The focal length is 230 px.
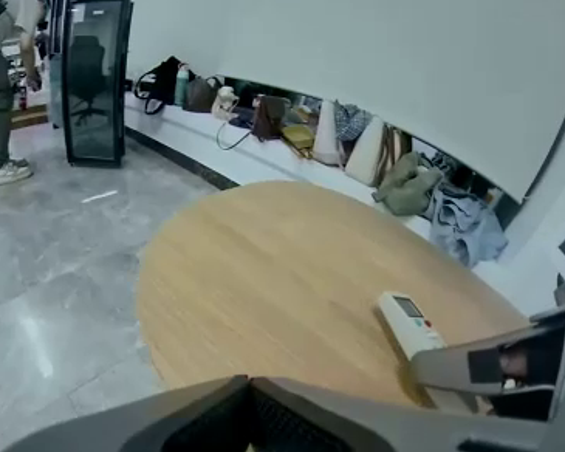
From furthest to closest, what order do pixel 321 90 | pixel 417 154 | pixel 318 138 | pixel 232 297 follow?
pixel 321 90 → pixel 318 138 → pixel 417 154 → pixel 232 297

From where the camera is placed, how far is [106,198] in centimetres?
100.6

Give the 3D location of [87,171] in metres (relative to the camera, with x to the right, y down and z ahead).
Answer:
(-1.203, -0.394, 1.191)

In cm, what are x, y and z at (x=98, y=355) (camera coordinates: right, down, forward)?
(-46.1, 31.5, 42.4)

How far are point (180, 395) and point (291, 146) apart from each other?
1.091m

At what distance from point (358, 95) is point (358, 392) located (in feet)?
3.809

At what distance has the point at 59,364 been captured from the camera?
358 millimetres

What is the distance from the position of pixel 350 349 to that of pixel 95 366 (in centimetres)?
60.2

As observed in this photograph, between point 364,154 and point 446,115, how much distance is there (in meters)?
0.394

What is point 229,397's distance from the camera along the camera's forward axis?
7.7 cm

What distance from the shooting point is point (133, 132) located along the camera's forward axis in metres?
1.815

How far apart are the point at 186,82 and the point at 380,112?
3.846ft

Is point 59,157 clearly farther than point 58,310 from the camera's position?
Yes

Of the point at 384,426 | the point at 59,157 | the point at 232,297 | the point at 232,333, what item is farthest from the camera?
the point at 59,157

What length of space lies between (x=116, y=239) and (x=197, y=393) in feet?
3.144

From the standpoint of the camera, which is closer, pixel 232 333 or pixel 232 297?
pixel 232 333

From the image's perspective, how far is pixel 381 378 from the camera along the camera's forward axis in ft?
0.540

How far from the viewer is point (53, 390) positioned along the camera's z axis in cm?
30.2

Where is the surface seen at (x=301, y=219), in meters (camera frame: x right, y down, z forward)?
(0.028, -0.011, 0.353)

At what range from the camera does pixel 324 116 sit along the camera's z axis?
912 millimetres

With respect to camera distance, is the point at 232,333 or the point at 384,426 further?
the point at 232,333

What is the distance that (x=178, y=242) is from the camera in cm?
22.9

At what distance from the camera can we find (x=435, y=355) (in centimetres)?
12.2
